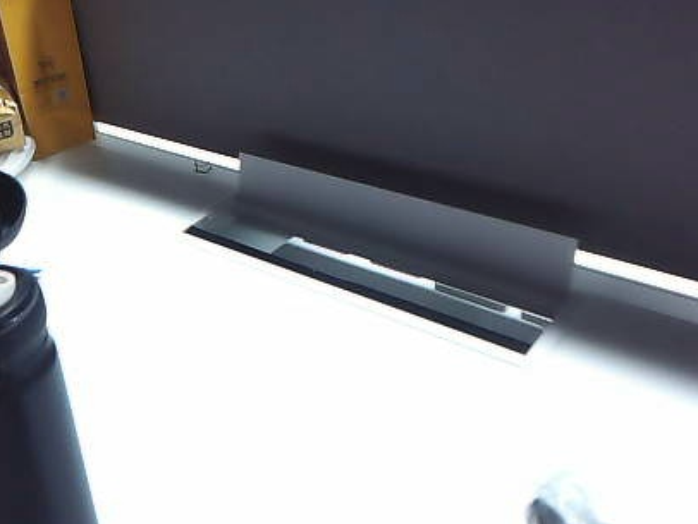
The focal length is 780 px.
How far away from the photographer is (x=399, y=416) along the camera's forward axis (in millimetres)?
565

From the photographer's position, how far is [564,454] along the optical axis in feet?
1.750

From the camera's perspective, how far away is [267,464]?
0.526 m

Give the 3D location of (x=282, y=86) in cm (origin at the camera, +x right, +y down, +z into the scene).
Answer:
(-6.9, -18.4, 80.5)

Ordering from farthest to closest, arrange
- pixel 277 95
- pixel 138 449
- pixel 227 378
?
1. pixel 277 95
2. pixel 227 378
3. pixel 138 449

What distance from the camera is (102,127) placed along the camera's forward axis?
1.023 m

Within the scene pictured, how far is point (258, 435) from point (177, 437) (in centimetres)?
5.6

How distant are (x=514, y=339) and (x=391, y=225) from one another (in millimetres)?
176

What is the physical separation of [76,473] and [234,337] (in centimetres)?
26.7

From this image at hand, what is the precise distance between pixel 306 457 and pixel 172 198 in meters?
0.425

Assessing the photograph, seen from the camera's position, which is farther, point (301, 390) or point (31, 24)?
point (31, 24)

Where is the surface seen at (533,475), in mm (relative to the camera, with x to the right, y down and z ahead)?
(116, 134, 519)

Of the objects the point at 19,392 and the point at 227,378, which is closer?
the point at 19,392

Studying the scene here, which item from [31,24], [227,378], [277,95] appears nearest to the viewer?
[227,378]

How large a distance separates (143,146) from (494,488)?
66.9cm

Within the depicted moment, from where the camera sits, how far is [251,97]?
32.94 inches

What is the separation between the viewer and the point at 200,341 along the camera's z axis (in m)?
0.642

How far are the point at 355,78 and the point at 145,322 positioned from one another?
0.303m

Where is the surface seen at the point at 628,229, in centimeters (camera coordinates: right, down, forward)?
(23.1, -2.8, 66.8)

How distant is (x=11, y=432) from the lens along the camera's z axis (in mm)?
339

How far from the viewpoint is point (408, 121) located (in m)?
0.738

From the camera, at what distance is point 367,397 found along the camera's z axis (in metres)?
0.580

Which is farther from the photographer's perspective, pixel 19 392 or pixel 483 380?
pixel 483 380
